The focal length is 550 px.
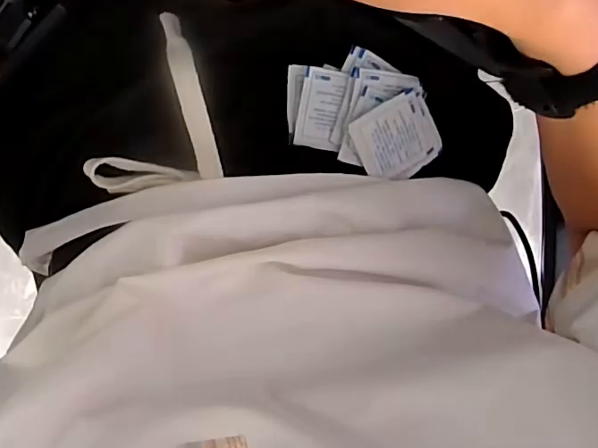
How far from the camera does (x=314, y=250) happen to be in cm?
31.3

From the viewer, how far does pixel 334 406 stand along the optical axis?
0.230 meters

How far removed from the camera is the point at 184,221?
0.970 ft

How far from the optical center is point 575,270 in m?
0.301

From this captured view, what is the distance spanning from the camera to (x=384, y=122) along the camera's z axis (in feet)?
1.094

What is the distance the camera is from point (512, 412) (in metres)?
0.219
